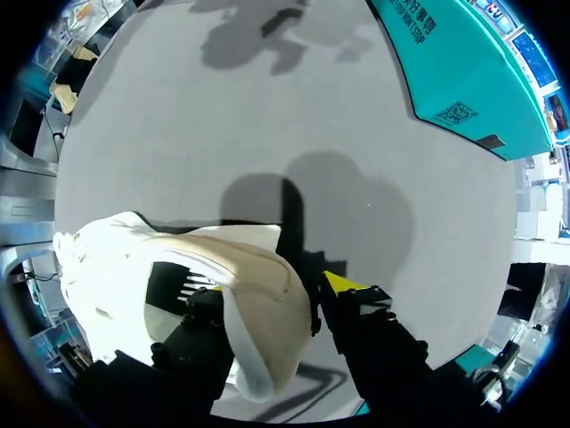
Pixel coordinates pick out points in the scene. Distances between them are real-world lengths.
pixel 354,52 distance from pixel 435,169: 169mm
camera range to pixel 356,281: 157mm
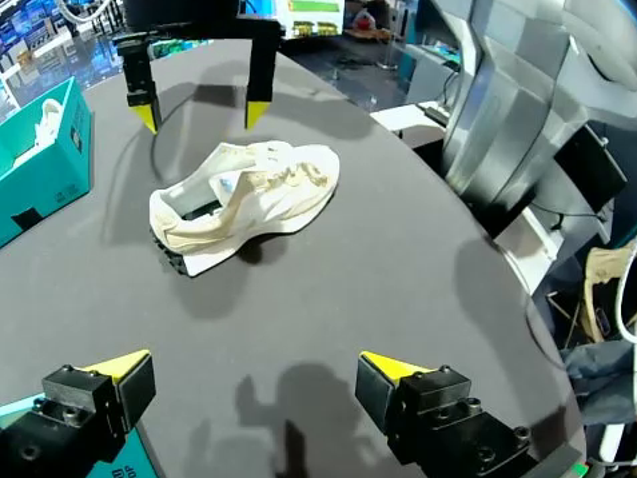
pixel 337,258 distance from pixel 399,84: 2600mm
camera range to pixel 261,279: 359mm
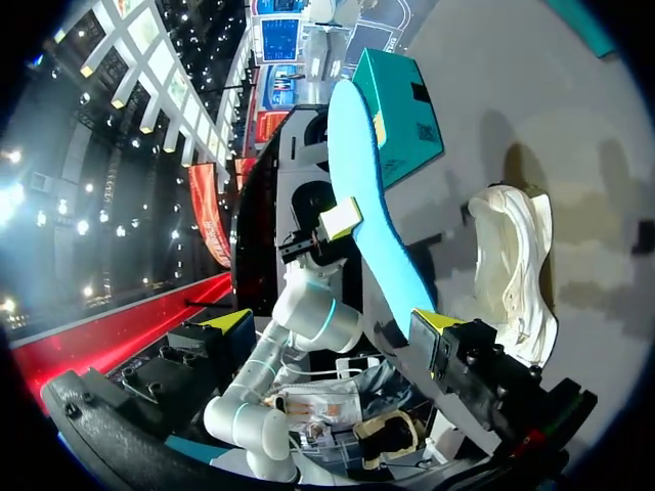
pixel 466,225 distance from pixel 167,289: 6570mm
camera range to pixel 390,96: 377mm
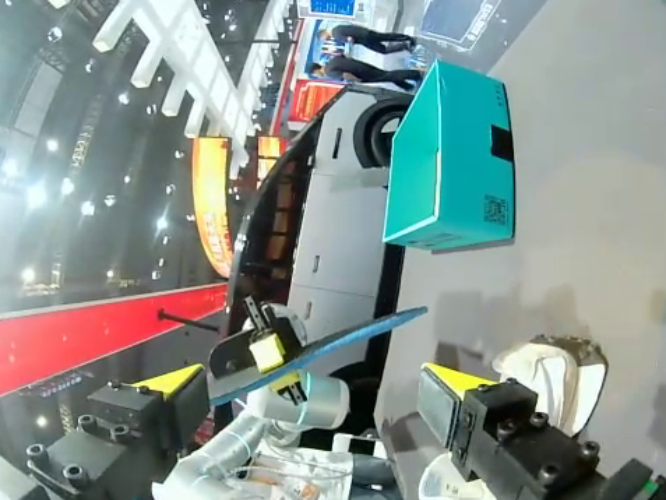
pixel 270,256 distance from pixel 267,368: 2564mm
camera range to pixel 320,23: 6107mm
